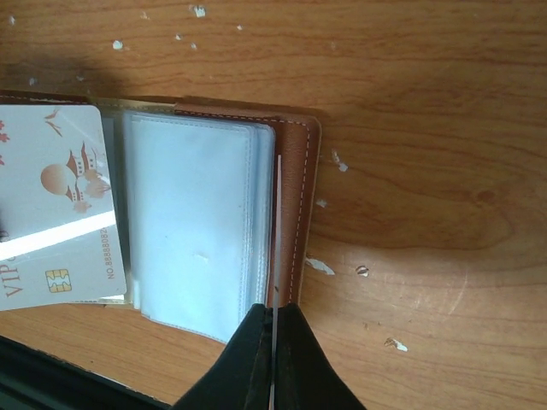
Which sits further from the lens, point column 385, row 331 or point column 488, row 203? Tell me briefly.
Point column 385, row 331, it's more distant.

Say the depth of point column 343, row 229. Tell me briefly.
About 4.8 inches.

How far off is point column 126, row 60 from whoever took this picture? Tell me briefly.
Somewhere near 5.4 inches.

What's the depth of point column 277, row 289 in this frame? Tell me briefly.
Roughly 4.8 inches from the viewpoint.

